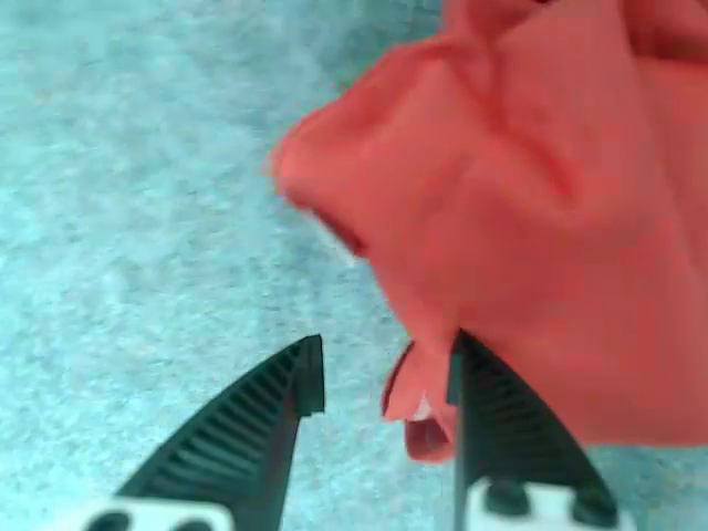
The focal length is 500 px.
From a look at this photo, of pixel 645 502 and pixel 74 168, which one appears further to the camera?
pixel 645 502

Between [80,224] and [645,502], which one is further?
[645,502]

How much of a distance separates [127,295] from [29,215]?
48 mm

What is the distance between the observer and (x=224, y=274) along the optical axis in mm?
201

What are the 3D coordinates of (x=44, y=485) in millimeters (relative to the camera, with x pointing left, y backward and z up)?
(147, -238, -104)

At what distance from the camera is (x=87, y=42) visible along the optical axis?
17.5 cm

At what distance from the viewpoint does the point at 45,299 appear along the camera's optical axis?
20.7 cm

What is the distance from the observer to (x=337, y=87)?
0.178 m

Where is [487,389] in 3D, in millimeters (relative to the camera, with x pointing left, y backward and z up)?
(-29, -106, -26)

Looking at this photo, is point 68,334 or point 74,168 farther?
point 68,334

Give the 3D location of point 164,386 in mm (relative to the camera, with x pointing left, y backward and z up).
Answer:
(82, -219, -52)

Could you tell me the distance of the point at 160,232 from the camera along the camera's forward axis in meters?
0.196

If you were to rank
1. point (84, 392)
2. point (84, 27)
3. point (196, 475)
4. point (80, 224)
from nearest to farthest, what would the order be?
point (196, 475), point (84, 27), point (80, 224), point (84, 392)

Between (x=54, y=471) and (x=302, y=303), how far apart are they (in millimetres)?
148

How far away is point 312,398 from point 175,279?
10.5cm

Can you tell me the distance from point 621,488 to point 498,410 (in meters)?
0.176

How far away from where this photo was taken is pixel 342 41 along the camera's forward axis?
17.3 cm

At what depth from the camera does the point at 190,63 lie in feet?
0.579

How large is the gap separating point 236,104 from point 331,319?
0.090m

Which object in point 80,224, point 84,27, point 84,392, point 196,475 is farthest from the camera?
point 84,392

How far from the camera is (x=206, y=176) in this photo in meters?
0.189

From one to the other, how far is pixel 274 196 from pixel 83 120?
0.245 ft

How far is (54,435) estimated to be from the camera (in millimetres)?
229
